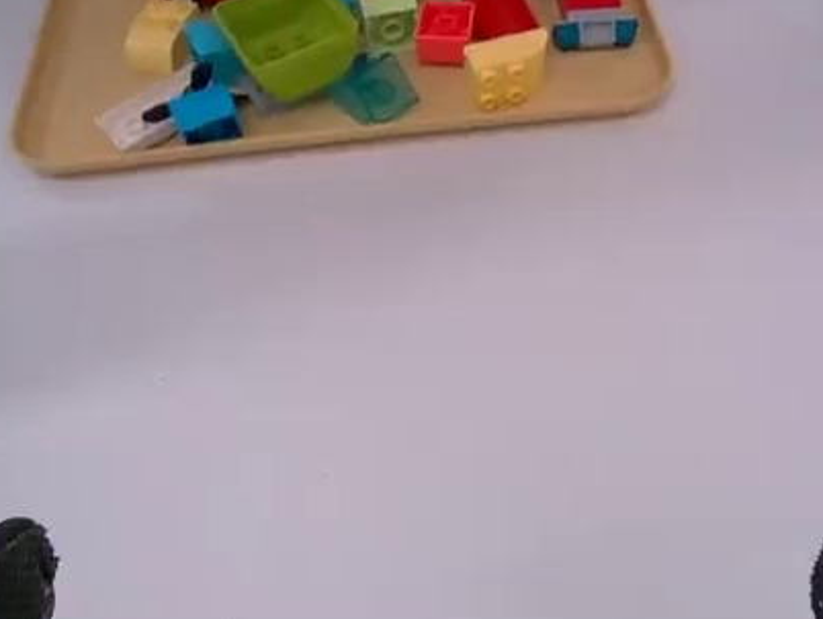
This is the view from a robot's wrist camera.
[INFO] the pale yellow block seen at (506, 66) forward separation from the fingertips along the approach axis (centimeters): 36.8
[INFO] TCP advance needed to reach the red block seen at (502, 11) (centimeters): 41.8
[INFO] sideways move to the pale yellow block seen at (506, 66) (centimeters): right by 3.7
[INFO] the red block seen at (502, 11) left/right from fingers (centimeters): right by 3.7
